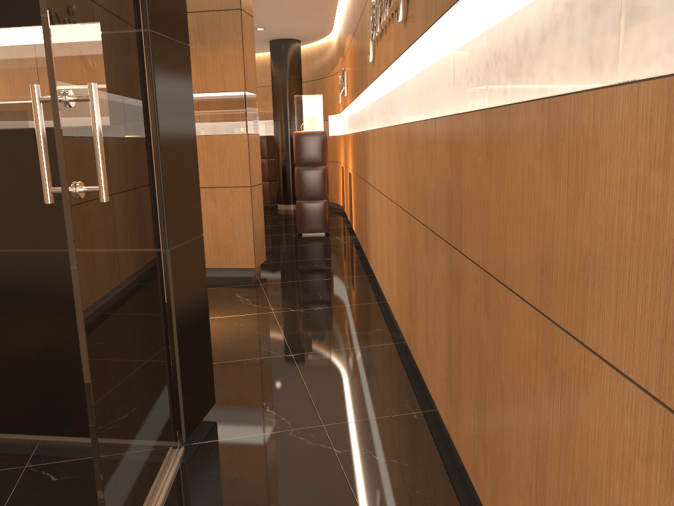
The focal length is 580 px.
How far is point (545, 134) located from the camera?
4.49 ft

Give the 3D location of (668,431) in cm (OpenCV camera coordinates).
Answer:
(53, 28, 93)

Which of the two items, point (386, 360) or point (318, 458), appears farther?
point (386, 360)

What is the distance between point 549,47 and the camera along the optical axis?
1.34 meters

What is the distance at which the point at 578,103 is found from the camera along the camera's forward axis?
120 cm

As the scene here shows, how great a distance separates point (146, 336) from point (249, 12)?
14.6ft

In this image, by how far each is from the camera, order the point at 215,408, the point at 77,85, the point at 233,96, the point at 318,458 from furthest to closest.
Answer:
the point at 233,96 → the point at 215,408 → the point at 318,458 → the point at 77,85

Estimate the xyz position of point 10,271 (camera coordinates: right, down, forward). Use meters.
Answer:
(-1.44, 0.08, 2.58)

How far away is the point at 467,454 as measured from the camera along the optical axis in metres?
2.22

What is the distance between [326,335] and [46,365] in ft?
6.43

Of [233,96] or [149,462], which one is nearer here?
[149,462]

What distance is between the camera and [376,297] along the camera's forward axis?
5122 millimetres

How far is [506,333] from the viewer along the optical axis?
1.71 meters

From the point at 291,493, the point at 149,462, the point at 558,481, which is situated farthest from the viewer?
the point at 291,493

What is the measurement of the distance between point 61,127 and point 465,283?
142 centimetres

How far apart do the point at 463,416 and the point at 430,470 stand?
34 cm

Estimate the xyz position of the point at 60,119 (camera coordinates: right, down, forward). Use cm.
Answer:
(-71, -34, 151)

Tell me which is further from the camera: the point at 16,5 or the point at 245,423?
the point at 245,423

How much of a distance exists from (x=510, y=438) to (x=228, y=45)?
486 cm

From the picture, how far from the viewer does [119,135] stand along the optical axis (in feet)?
6.44

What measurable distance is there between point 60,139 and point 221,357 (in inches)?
97.7

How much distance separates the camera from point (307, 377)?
11.3ft

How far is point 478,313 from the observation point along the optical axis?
199 centimetres
